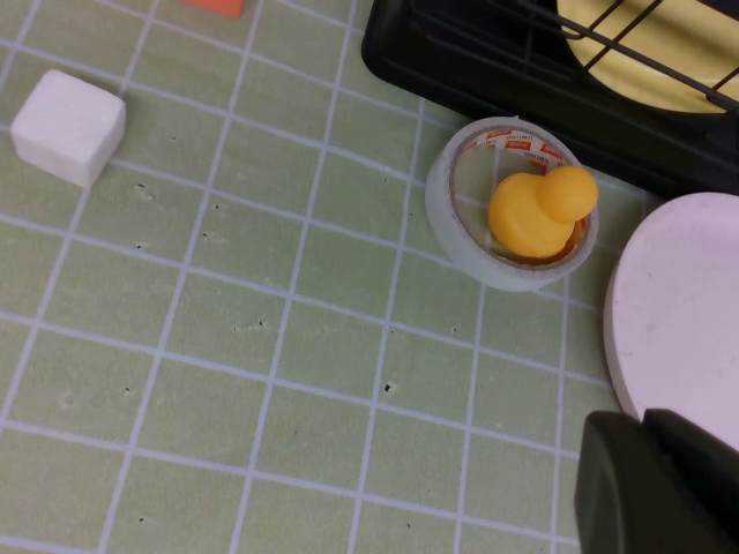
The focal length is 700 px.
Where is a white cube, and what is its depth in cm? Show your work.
Location: (67, 125)
Edge pixels: (46, 171), (89, 85)
Apparent span = sqrt((89 - 46)^2 + (171 - 85)^2) = 96 px
Real span: about 3.8 cm
Depth = focal length * real span / apparent span = 700 * 3.8 / 96 = 27.7 cm
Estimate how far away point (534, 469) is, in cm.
30.0
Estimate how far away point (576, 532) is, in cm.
29.5
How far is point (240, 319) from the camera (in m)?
0.283
